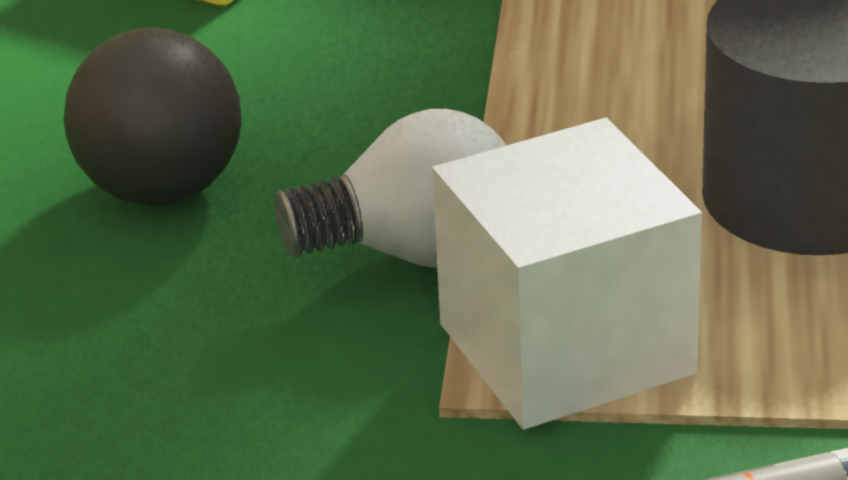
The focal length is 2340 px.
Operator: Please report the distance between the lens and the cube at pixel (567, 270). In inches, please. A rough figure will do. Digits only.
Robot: 20
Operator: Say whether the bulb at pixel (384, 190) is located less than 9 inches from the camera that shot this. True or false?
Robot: False.
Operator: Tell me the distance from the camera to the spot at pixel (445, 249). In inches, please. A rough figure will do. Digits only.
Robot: 21
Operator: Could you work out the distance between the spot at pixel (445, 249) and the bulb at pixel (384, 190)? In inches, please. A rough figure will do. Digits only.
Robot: 1
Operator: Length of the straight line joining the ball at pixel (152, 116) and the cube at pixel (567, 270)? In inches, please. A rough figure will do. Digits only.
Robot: 5
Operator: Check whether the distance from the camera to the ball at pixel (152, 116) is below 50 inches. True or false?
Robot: True.
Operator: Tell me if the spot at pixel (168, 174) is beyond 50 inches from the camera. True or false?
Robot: False.
